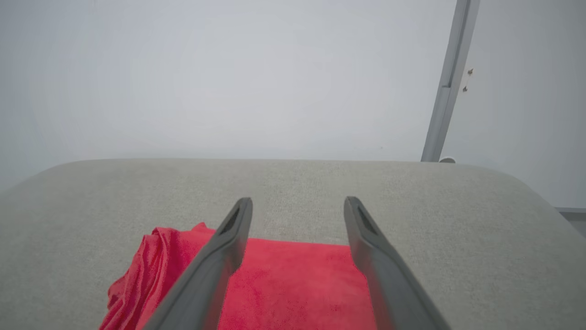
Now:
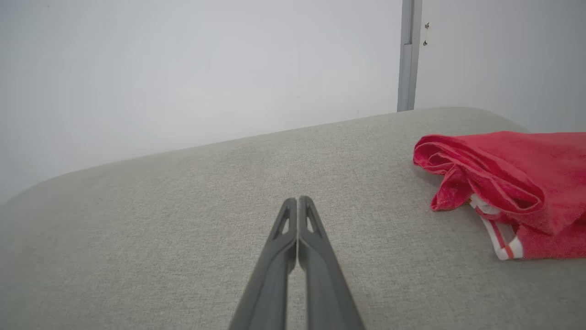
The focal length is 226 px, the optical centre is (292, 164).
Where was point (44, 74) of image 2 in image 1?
[79, 64]
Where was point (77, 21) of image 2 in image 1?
[116, 19]
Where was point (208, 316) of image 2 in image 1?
out of view
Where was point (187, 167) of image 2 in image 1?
[193, 188]
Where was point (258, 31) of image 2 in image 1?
[290, 54]
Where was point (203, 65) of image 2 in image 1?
[230, 79]
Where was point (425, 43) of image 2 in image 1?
[464, 89]
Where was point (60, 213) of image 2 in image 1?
[68, 212]
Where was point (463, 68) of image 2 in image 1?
[503, 121]
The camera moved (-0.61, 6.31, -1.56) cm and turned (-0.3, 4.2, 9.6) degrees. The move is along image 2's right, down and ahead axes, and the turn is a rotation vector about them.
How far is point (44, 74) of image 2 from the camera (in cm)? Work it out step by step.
Match in image 1: (79, 64)
Lens distortion: too large to triangulate
Estimated depth ≈ 56.5 cm
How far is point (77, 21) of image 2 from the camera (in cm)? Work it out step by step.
Match in image 1: (116, 19)
Lens distortion: too large to triangulate
Estimated depth ≈ 50.3 cm
